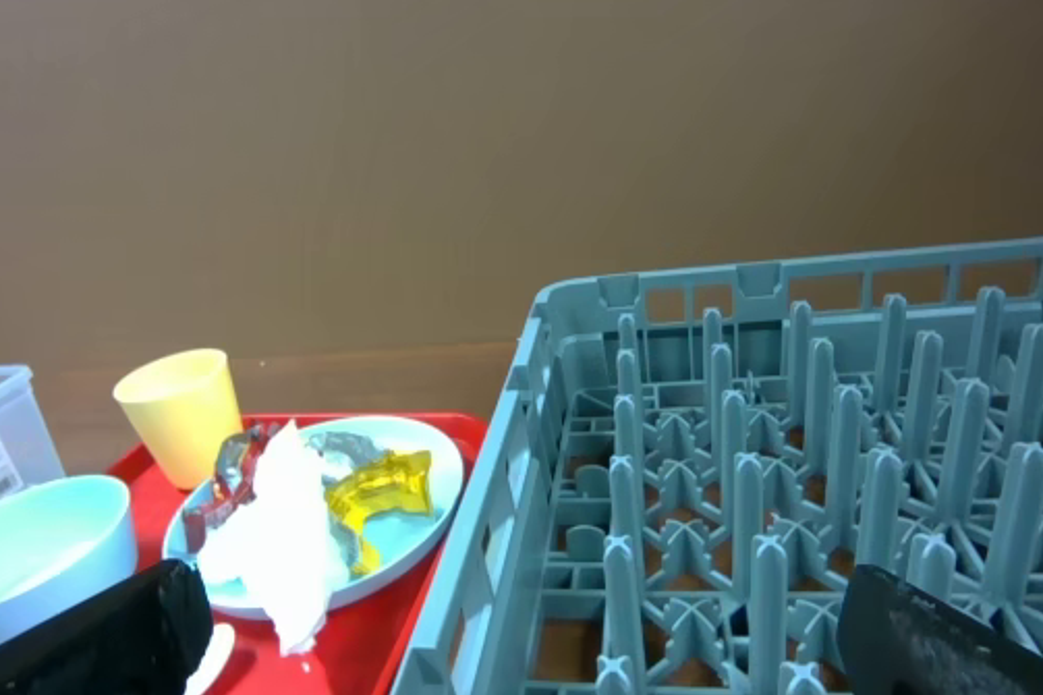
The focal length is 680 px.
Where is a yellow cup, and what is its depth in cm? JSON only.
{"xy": [177, 401], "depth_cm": 44.1}
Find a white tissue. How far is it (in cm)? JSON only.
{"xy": [272, 548], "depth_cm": 34.1}
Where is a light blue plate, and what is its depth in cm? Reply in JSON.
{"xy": [403, 536], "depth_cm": 38.3}
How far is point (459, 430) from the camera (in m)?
0.489
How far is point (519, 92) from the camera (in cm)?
56.1
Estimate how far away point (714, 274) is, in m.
0.452
